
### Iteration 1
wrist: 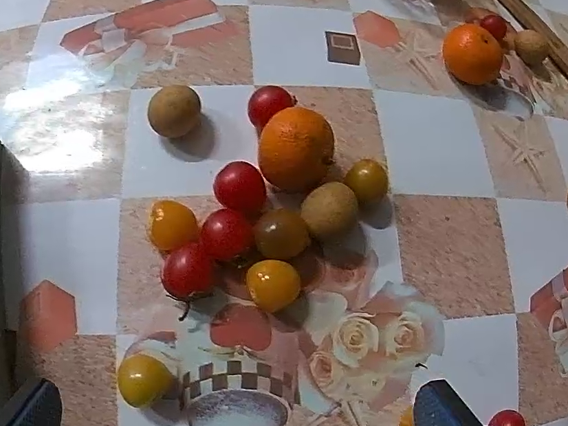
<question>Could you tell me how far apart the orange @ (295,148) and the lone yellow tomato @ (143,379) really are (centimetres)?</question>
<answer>11.1 cm</answer>

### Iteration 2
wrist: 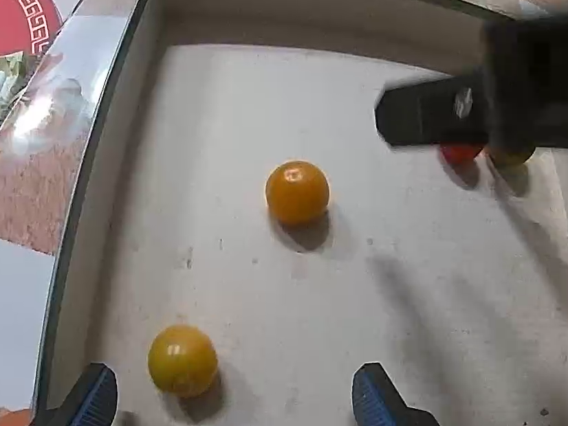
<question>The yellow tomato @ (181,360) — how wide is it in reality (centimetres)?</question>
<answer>2.1 cm</answer>
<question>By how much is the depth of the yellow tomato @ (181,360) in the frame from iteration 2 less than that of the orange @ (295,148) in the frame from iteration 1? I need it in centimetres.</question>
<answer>5.0 cm</answer>

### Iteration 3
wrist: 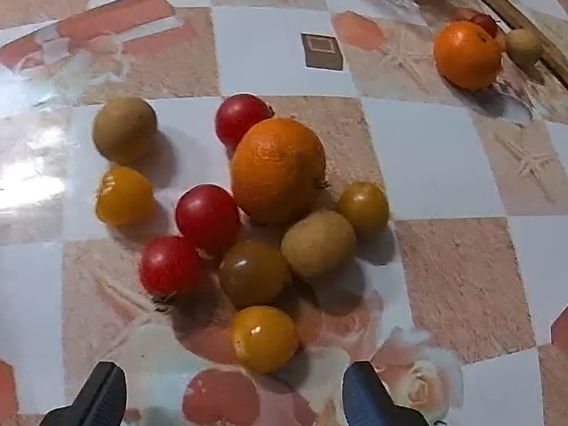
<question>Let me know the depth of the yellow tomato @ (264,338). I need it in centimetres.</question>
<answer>13.0 cm</answer>

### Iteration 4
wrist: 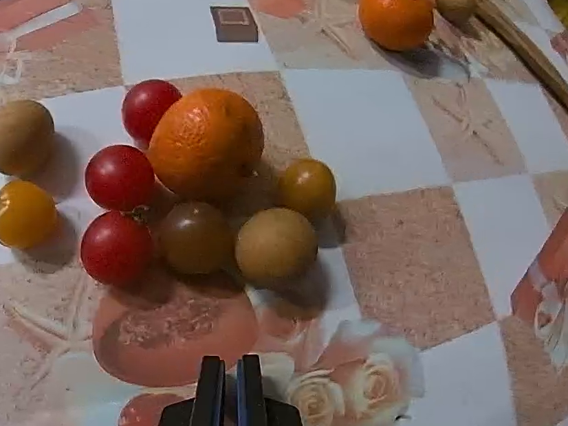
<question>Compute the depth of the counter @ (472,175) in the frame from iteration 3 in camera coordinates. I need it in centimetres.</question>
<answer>18.0 cm</answer>
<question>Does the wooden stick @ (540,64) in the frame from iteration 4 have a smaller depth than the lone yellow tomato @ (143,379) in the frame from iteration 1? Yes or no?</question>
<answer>no</answer>
